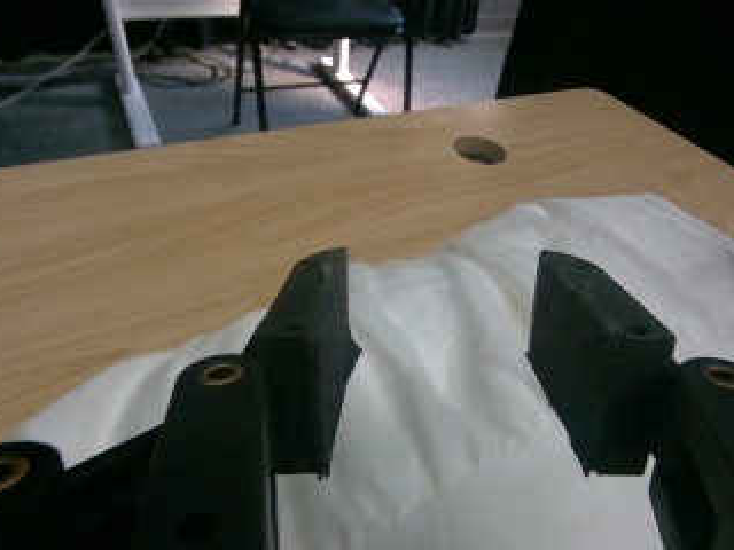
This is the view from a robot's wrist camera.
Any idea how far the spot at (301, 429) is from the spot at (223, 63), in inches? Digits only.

84.0

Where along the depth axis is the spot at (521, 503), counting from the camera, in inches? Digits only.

8.7

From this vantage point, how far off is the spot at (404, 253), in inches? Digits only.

13.2

